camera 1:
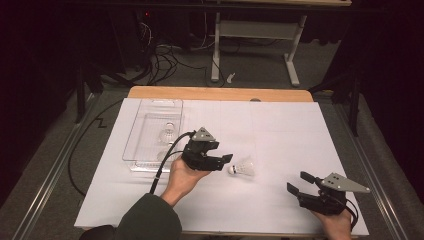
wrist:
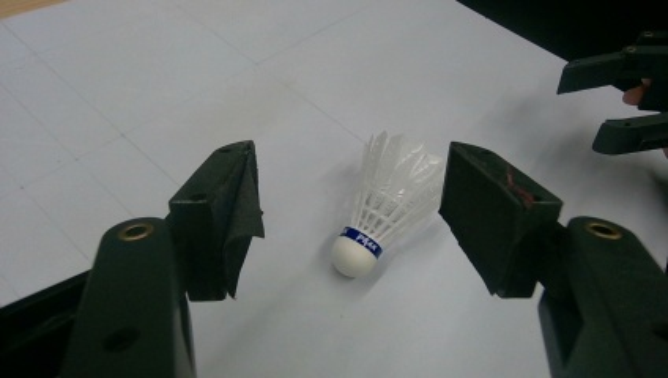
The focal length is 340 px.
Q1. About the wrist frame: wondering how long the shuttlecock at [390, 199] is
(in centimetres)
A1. 7.5

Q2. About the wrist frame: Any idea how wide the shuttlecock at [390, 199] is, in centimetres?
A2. 4.3

